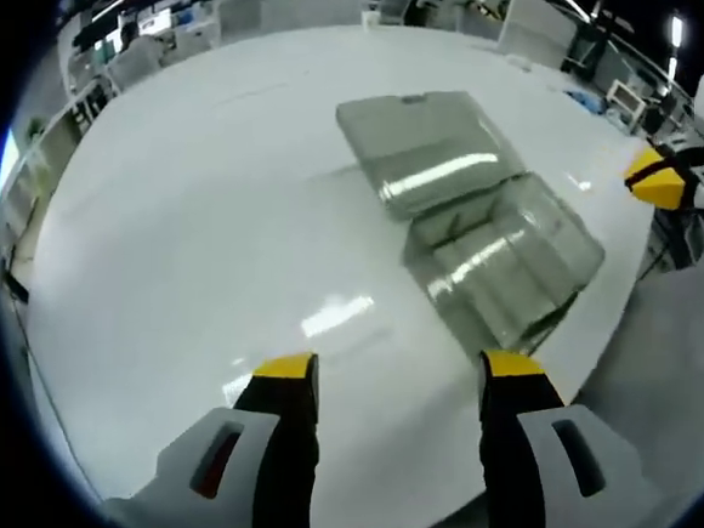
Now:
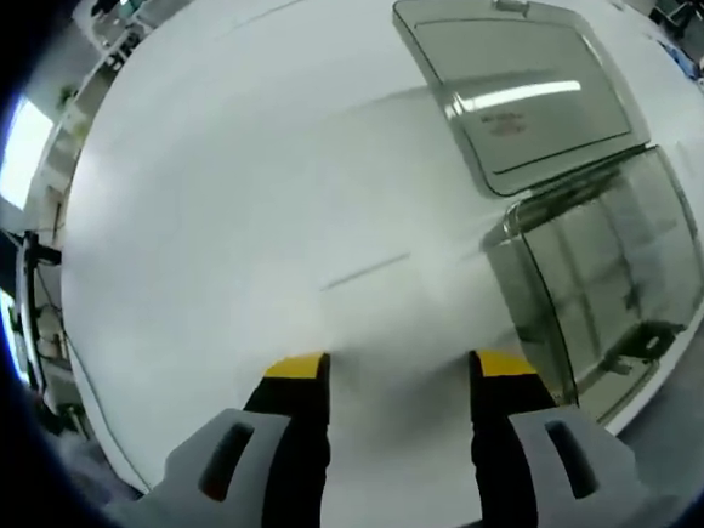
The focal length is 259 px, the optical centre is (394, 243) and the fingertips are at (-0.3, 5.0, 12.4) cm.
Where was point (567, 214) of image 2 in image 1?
[466, 236]
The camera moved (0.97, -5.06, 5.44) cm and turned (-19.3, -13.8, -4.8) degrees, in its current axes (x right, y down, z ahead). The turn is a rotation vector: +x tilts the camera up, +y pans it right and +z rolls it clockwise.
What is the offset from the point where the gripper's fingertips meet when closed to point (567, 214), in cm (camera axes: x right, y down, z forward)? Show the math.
Match in image 1: (466, 236)
Lens distortion: too large to triangulate
Depth ≈ 13.8 cm
Right of the camera ≈ 11.0 cm
Down from the camera ≈ -1.9 cm
Offset = (right, down, depth) − fingertips = (11.0, -1.9, 13.8) − (-0.3, 5.0, 12.4) = (11.3, -6.9, 1.4) cm
Would the fingertips close on that exact spot? no
